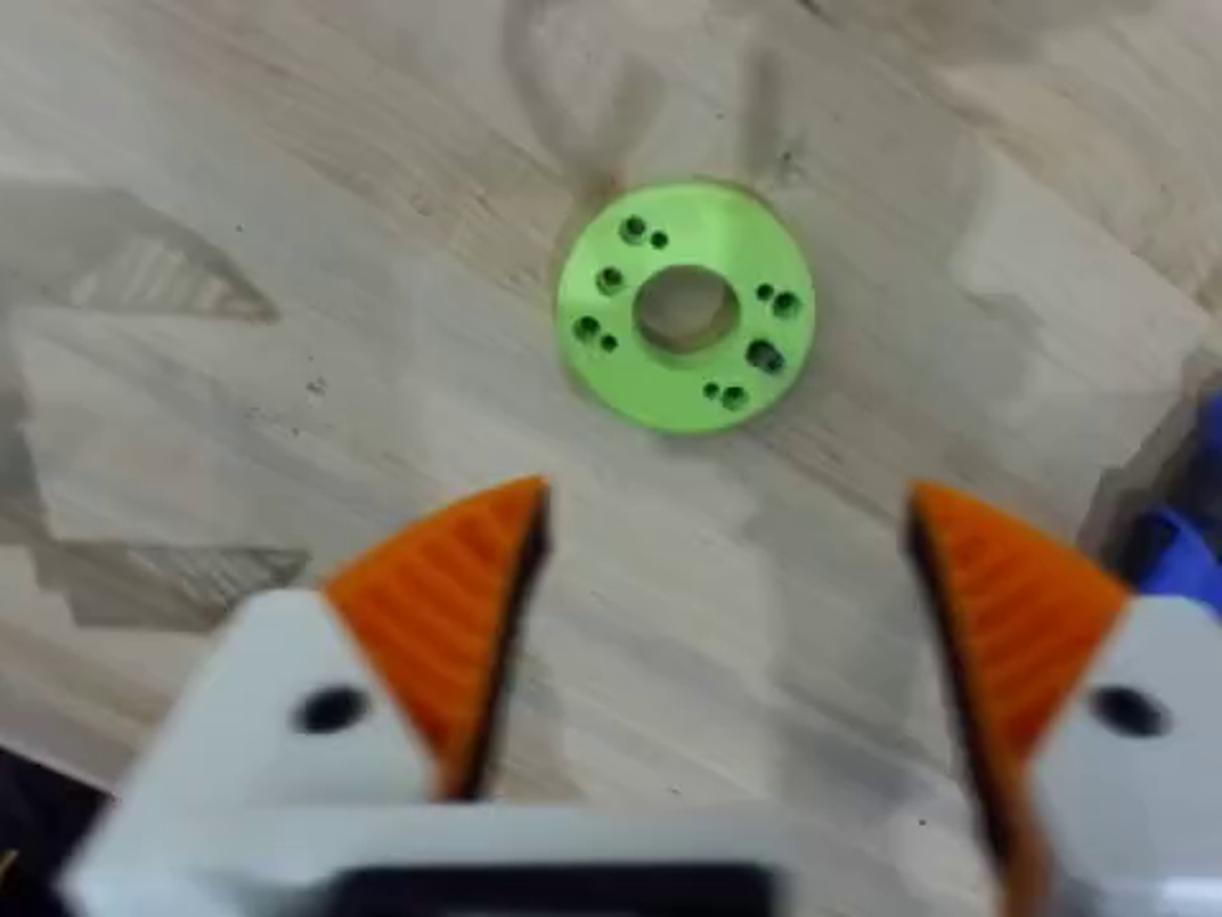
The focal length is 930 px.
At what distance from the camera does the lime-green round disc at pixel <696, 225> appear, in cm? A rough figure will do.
31 cm or so.
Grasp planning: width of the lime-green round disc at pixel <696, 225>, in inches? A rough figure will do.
4 in
